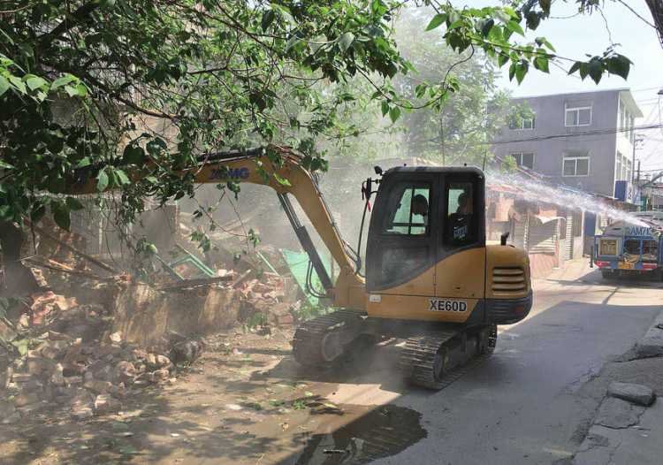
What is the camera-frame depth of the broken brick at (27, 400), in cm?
567.2
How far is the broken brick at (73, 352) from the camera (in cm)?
650.8
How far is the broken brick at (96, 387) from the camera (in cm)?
607.4
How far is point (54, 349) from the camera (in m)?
6.609
